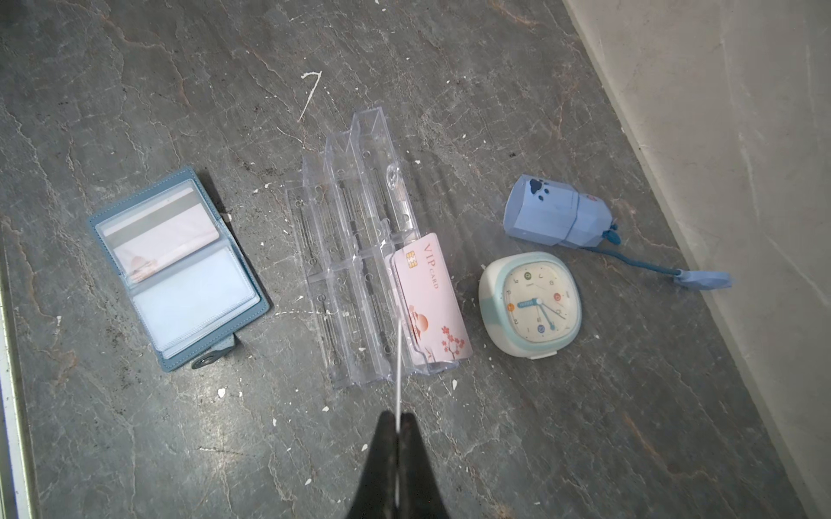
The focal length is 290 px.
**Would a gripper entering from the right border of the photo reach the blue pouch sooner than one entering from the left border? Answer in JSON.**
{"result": "no"}

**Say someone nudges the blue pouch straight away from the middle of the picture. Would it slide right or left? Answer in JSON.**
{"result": "left"}

